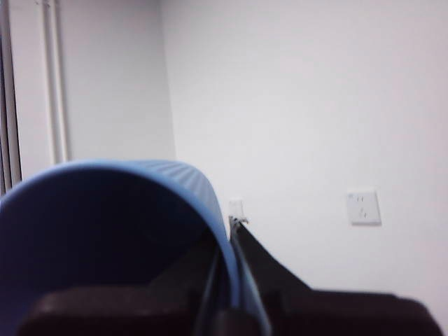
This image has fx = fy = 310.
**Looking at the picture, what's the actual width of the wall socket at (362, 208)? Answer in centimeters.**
about 8.3 centimeters

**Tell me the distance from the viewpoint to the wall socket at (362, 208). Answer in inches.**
about 34.6 inches

